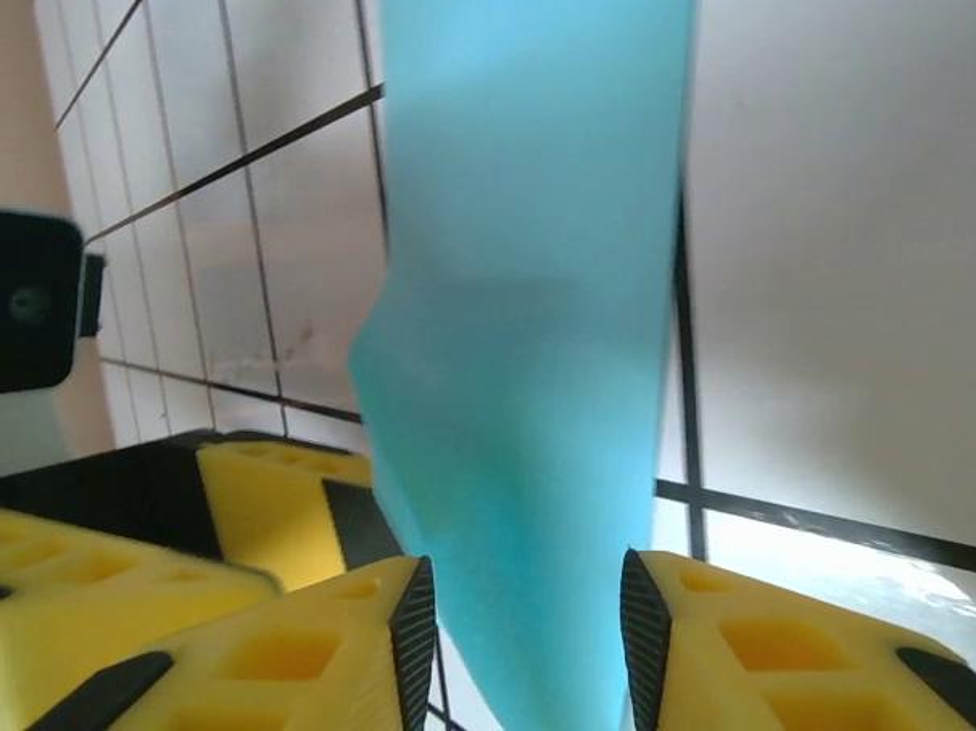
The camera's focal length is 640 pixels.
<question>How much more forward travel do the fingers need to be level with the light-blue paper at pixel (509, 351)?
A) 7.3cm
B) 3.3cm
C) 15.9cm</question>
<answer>A) 7.3cm</answer>
